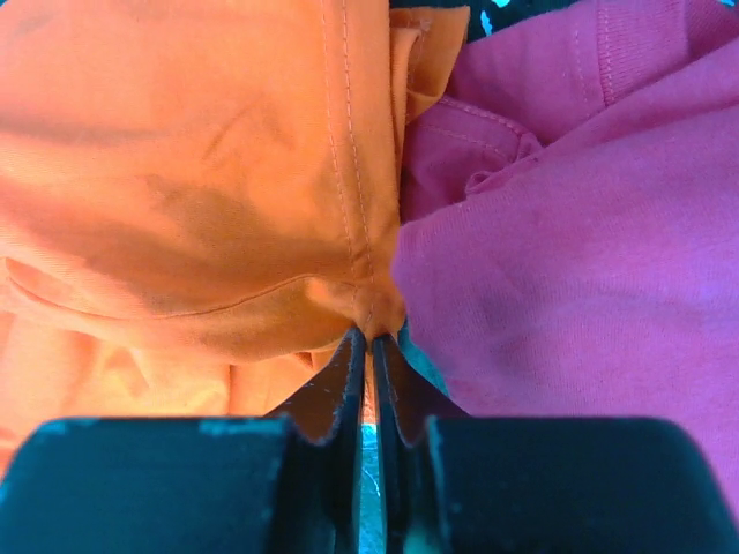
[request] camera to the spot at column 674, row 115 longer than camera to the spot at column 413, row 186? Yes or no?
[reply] no
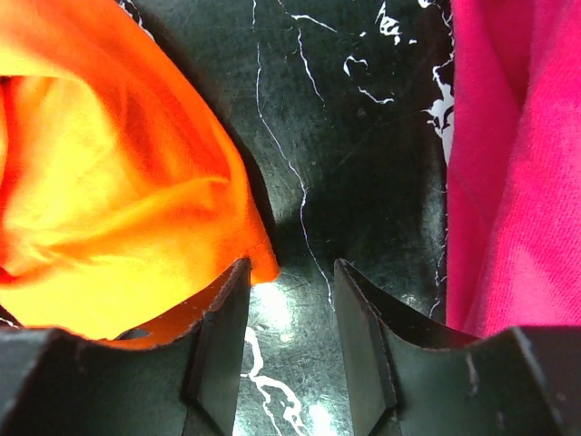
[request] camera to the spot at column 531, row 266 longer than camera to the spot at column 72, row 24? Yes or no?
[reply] no
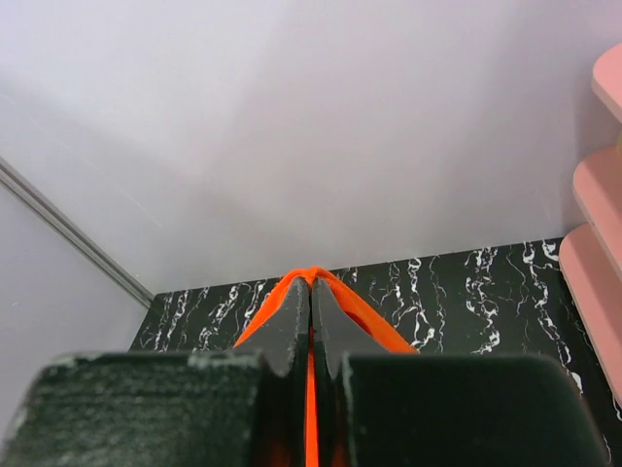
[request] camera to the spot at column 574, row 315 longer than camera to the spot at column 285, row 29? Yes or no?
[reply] yes
